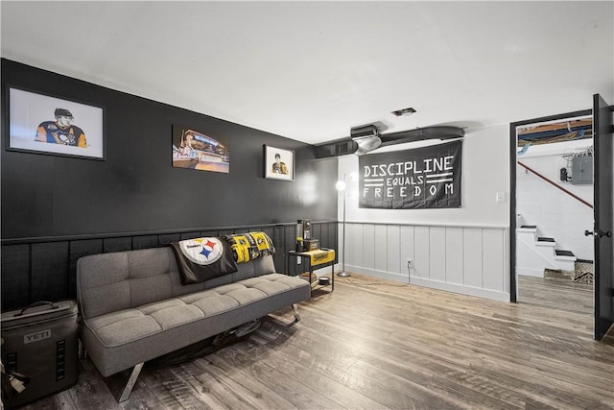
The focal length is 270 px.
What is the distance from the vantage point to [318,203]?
15.7 ft

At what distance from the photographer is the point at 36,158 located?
2.07 m

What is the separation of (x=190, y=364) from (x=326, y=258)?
216 centimetres

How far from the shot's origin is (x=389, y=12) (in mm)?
1510

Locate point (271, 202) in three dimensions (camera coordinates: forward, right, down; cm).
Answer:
(390, -52, -4)

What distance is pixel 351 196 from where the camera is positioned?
5000 mm

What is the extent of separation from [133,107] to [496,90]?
11.3 feet

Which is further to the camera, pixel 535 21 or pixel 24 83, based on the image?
pixel 24 83

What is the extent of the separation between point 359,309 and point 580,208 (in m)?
5.02

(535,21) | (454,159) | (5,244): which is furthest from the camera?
(454,159)

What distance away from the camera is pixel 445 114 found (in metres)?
3.19

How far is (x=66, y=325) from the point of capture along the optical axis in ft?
5.86

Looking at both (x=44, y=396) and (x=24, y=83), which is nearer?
(x=44, y=396)

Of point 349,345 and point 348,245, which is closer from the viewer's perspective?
point 349,345

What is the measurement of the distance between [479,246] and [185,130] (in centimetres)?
401

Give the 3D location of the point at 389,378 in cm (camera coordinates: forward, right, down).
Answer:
(188, 58, 122)

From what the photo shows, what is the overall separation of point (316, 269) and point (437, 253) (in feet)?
6.32

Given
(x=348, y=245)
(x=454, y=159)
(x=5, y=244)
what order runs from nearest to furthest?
1. (x=5, y=244)
2. (x=454, y=159)
3. (x=348, y=245)

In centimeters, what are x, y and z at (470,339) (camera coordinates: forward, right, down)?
(245, 149, 123)

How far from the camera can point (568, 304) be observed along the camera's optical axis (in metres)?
3.31

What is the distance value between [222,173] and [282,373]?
7.46 ft

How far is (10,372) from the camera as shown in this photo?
1.56m

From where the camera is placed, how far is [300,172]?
174 inches
